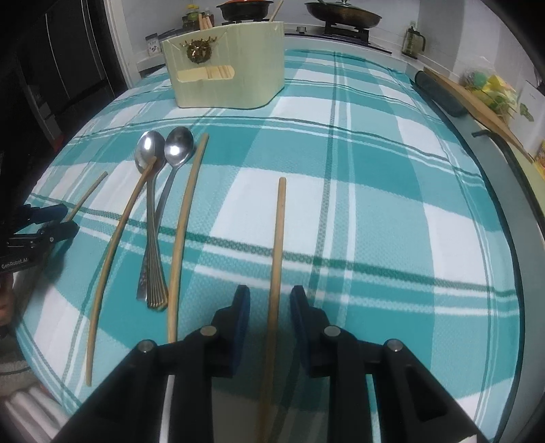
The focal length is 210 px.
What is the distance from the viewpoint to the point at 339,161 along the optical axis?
185mm

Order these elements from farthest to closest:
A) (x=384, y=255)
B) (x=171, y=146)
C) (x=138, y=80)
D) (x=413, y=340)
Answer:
(x=138, y=80) > (x=171, y=146) > (x=384, y=255) > (x=413, y=340)

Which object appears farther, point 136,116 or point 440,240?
point 136,116

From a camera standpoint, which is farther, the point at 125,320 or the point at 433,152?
the point at 433,152

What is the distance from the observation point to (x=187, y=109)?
0.868 ft

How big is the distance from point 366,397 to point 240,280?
0.102 m

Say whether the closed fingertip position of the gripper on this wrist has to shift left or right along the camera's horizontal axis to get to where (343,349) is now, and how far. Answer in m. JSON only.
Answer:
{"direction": "right", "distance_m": 0.026}

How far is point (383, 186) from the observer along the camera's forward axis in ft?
0.551

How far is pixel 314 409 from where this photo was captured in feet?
0.290

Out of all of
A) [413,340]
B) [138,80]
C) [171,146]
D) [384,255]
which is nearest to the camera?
[413,340]

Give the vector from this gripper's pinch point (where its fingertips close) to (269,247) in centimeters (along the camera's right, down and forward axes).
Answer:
(-0.1, -2.9, 1.4)

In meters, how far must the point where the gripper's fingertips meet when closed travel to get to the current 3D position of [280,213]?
0.060

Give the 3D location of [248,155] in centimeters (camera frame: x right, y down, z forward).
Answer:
(-2.0, -7.8, 19.3)

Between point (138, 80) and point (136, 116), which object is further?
point (138, 80)

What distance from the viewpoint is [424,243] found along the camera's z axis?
13.7 cm

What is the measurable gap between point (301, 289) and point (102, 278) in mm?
157

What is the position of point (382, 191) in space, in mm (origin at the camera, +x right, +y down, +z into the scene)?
(101, -40, 165)

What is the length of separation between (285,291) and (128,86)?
3.290 ft

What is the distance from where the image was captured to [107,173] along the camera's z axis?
200mm

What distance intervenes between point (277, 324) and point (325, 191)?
0.360 feet

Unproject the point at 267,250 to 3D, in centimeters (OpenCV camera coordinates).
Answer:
(-0.1, 1.0, 14.2)

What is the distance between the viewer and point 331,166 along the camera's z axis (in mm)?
181

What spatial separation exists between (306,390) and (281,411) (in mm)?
20

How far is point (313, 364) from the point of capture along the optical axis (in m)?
0.064

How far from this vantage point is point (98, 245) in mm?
147

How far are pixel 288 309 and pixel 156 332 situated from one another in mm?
88

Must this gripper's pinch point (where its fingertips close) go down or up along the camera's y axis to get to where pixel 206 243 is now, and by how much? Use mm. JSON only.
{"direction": "up", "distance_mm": 31}
